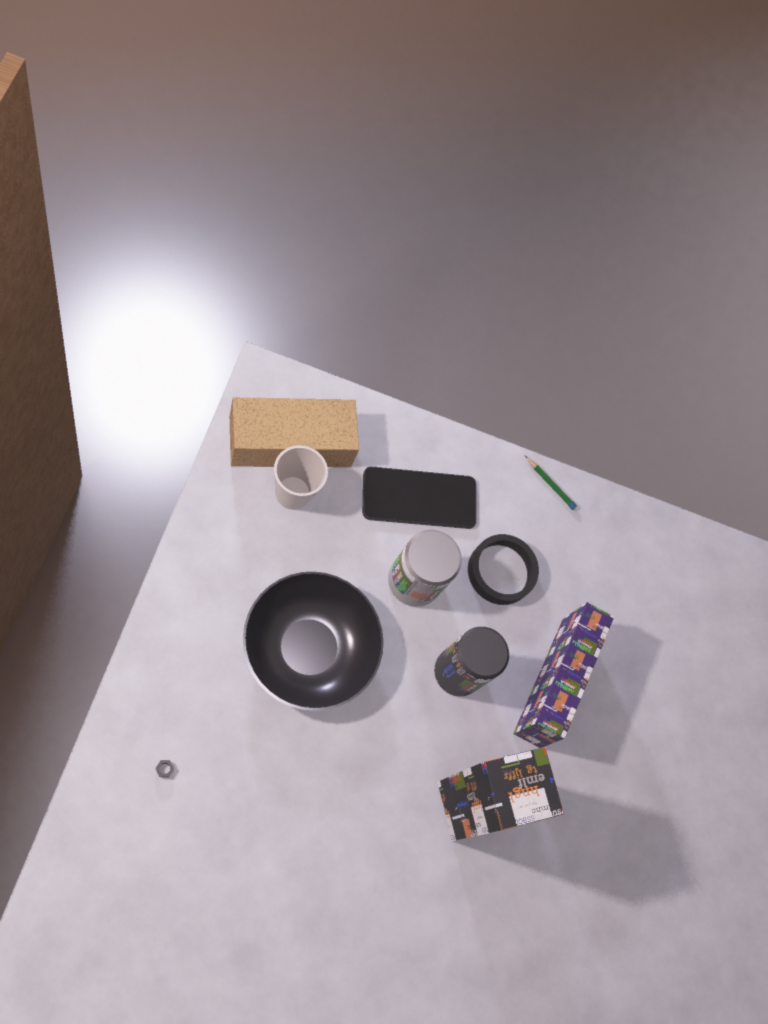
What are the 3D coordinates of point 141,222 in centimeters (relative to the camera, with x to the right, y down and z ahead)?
(-55.5, -66.3, 250.9)

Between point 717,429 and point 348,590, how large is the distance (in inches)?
60.08

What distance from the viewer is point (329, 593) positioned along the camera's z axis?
1.417 m

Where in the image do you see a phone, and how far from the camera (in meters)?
[419, 497], 1.503 meters

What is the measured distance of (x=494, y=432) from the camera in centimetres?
251.3

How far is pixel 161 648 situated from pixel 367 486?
0.350 m

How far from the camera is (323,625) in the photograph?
1419 millimetres

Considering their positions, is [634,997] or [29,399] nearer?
[634,997]

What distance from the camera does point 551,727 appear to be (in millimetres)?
1343

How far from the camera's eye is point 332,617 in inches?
56.04

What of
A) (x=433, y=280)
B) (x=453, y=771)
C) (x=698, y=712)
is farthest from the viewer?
(x=433, y=280)

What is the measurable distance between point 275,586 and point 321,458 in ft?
0.574

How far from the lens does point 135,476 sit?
230.2 centimetres

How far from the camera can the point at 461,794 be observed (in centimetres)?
129.4

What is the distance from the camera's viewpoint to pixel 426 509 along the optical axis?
1.499 meters

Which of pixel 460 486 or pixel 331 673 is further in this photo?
pixel 460 486

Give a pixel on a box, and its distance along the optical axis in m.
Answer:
[292,427], 1.438 m

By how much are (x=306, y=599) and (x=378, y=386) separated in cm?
114.9

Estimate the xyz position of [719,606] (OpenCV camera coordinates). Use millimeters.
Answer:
(475, 134, 1550)
